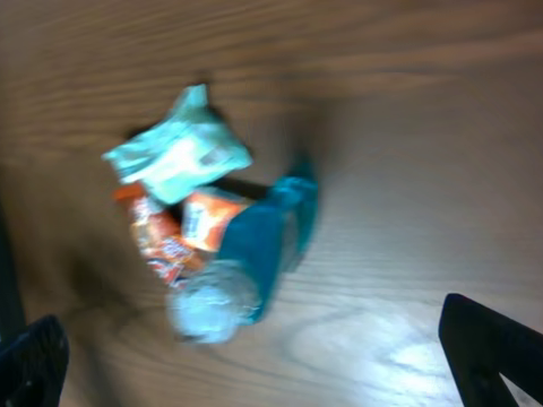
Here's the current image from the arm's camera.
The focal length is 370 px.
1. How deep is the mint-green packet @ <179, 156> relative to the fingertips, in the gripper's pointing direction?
22.6 cm
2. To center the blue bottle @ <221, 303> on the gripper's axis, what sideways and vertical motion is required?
1.0 cm left, then 3.8 cm down
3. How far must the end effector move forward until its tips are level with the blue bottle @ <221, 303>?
5.8 cm
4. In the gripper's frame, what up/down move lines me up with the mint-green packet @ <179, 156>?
2.3 cm down
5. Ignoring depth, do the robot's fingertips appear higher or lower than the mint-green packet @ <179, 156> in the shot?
lower
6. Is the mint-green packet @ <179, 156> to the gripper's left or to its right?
left
